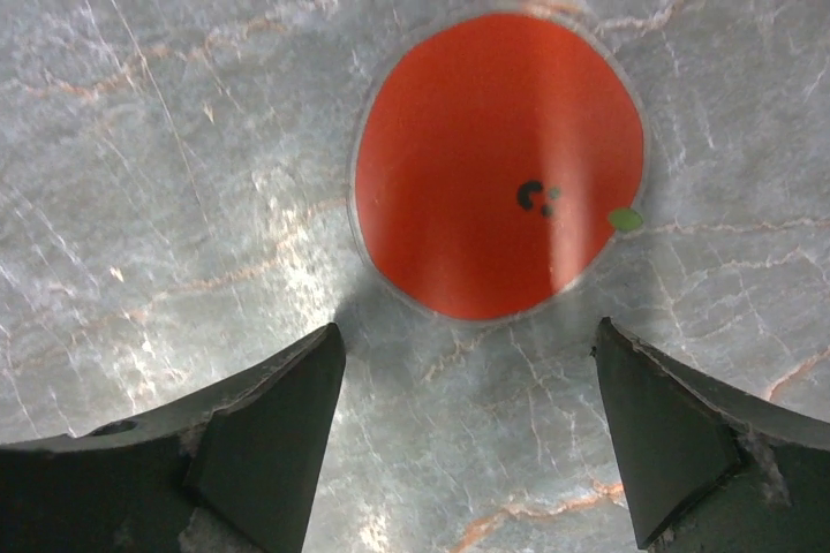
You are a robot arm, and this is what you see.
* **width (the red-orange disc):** 0.077 m
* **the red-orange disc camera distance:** 0.136 m
